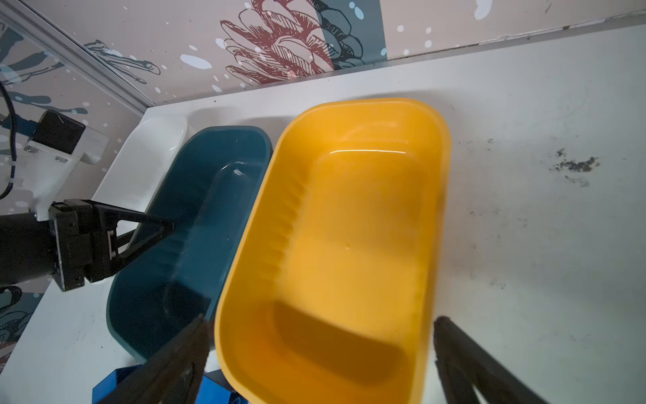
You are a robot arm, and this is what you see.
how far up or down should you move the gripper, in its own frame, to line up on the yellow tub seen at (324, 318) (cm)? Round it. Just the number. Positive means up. -10
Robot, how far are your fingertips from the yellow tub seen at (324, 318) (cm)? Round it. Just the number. 13
